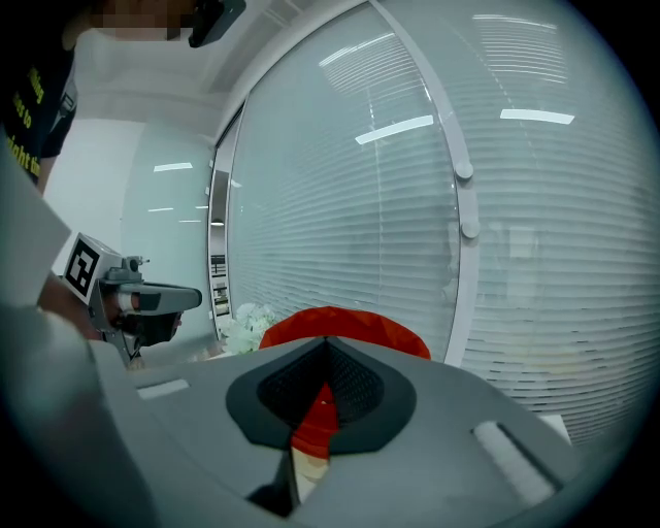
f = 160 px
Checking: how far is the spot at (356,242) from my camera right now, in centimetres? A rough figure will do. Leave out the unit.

34

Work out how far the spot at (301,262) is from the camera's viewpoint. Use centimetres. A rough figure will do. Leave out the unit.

46

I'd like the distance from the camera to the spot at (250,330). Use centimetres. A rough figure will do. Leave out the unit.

32

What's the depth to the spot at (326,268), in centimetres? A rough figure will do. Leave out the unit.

40

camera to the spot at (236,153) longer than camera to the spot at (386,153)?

yes

